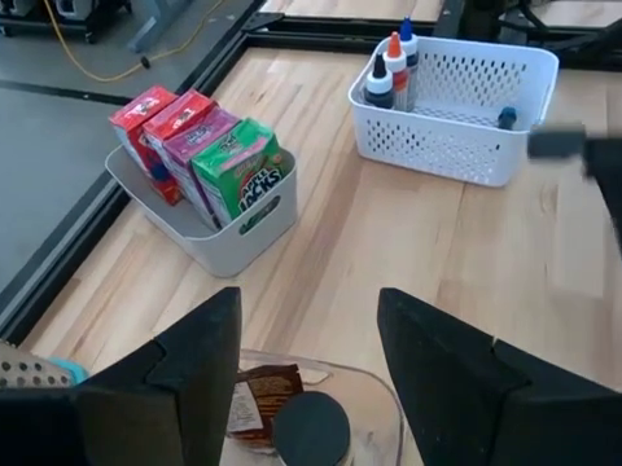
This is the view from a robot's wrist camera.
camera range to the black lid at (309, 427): 24.1 cm
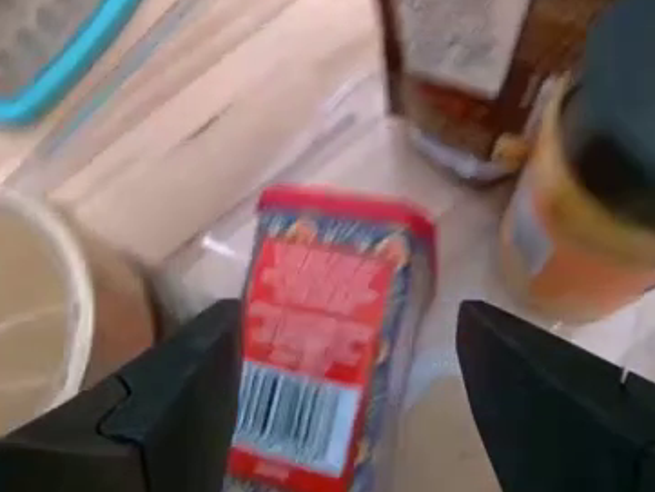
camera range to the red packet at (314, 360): 13.6 cm
